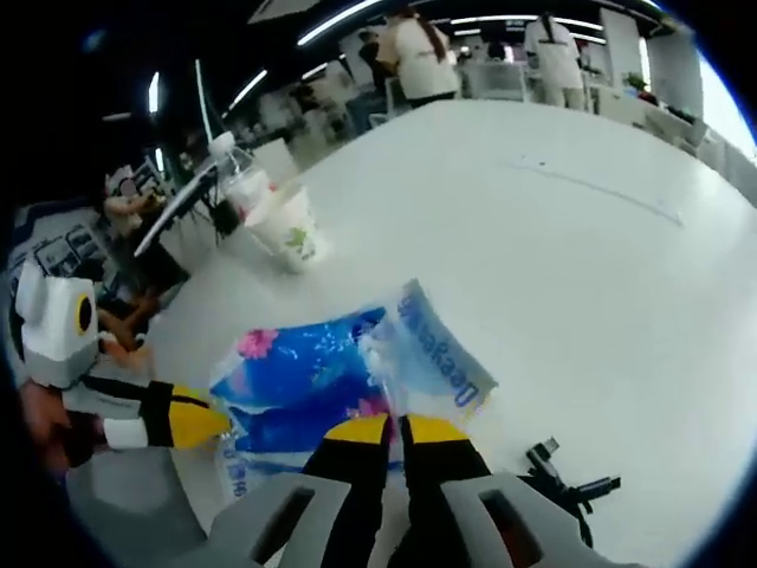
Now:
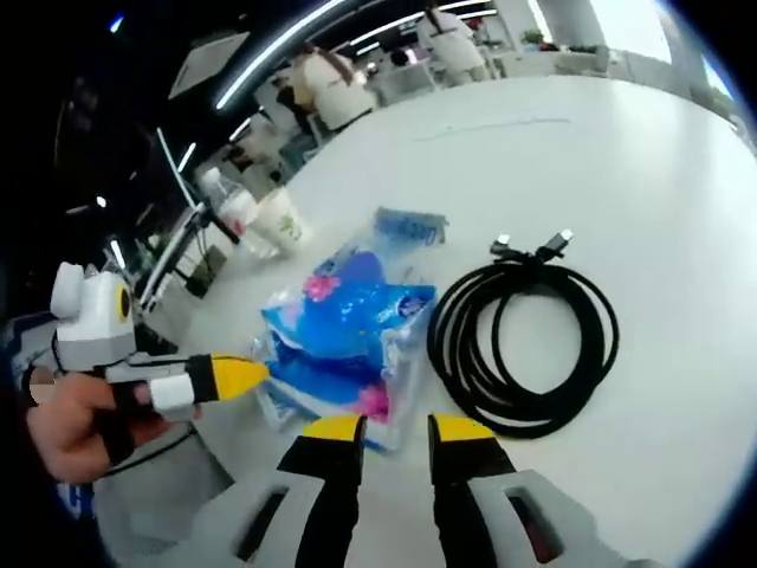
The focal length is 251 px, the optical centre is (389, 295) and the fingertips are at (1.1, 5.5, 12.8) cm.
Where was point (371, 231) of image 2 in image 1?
[395, 314]
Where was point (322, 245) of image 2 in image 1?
[327, 288]
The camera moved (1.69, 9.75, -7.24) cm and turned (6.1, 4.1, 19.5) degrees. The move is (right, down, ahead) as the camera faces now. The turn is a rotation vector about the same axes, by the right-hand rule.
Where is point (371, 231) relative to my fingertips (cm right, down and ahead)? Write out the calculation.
In image 1: (395, 314)
Lens distortion: small
Corrected for the turn = (395, 314) rotated by (-6.1, -4.1, -19.5) degrees = (388, 341)
Disparity in y = 341 - 231 = 110 px
Pixels from centre = 341 - 295 = 46 px
Depth = (focal length * move down - pixels from centre * move ahead) / disparity = (251 * 9.75 - 46 * (-7.24)) / 110 = (2447.25 - (-333.04)) / 110 = 2780.29 / 110 = 25.3 cm
Right of the camera = (x - centre x) * depth / focal length = (371 - 389) * 25.3 / 251 = -1.8 cm
Down from the camera = (y - centre y) * depth / focal length = (231 - 295) * 25.3 / 251 = -6.5 cm
Offset = (right, down, depth) - fingertips = (-1.8, -6.5, 25.3) - (1.1, 5.5, 12.8) = (-2.9, -12.0, 12.5) cm
Would closing now pinch that exact spot? no
